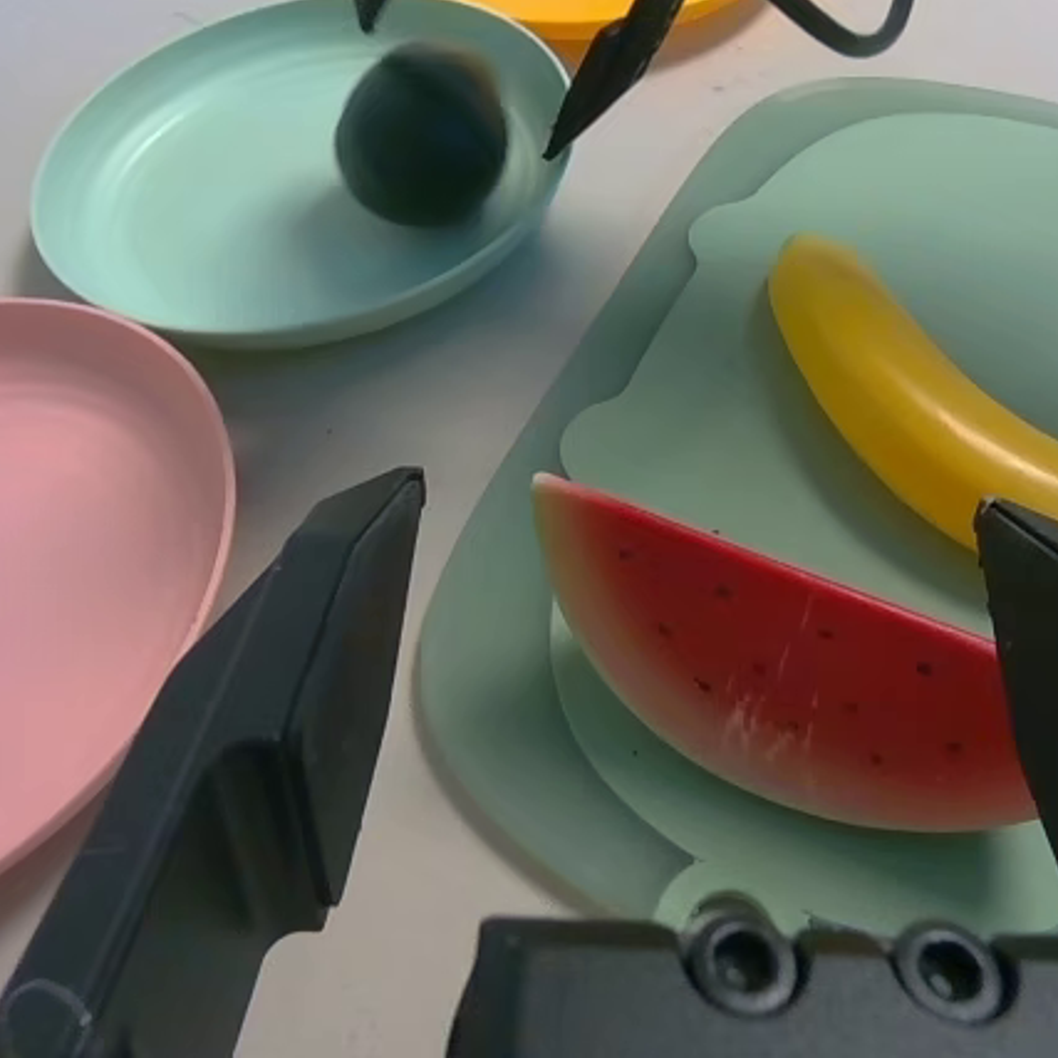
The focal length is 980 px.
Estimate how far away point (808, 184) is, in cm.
34.0
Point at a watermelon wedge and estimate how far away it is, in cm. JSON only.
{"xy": [831, 699], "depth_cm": 18.2}
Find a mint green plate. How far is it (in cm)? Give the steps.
Pixel: (192, 209)
Opposite edges: (36, 180), (566, 162)
Apparent size = sqrt((566 - 36)^2 + (180 - 162)^2) = 530 px
Real size: about 18.0 cm
Distance from the camera = focal length * real size / apparent size = 980 * 18.0 / 530 = 33.3 cm
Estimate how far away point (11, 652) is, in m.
0.245
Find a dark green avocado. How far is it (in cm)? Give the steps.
Pixel: (424, 130)
Opposite edges: (421, 43), (421, 226)
Apparent size = 226 - 43 = 183 px
Real size: about 5.7 cm
Distance from the camera = focal length * real size / apparent size = 980 * 5.7 / 183 = 30.5 cm
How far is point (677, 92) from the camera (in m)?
0.379
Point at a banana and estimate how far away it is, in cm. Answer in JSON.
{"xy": [908, 412], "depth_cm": 24.4}
